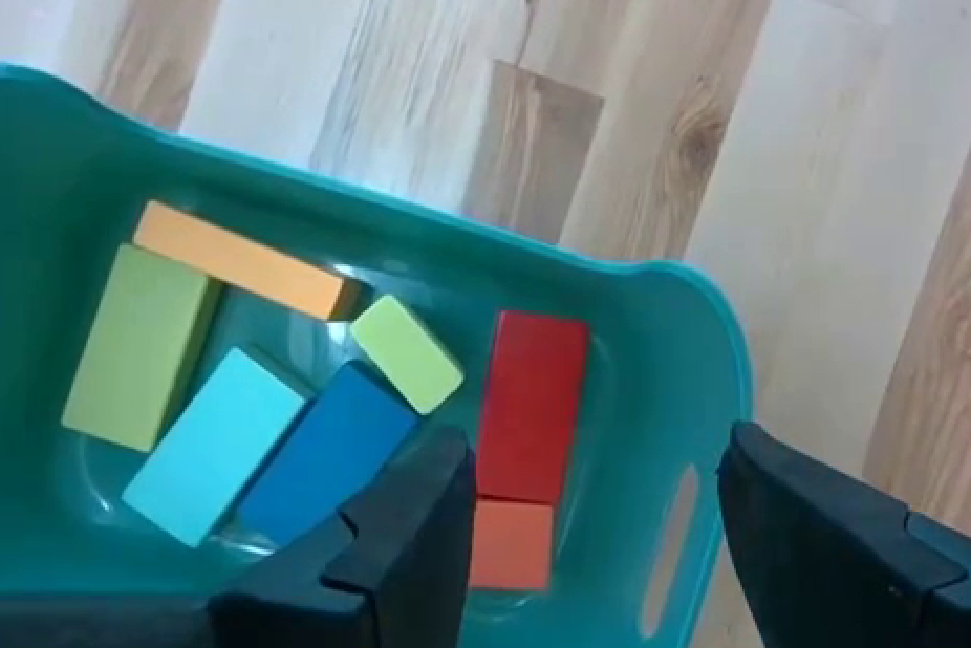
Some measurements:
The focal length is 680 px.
Q1. Suppose the frame were flipped horizontally; would the light green block at x=152, y=324 then be rightward of the orange block at x=514, y=525?
A: no B: yes
A1. B

Q2. Is the statement 'the light green block at x=152, y=324 is to the left of the gripper, as the camera sees it' true or false?
A: false B: true
A2. B

Q3. Starting from the centre of the picture, which direction leads toward the teal tray at x=7, y=175, right or left?
A: left B: right
A3. A

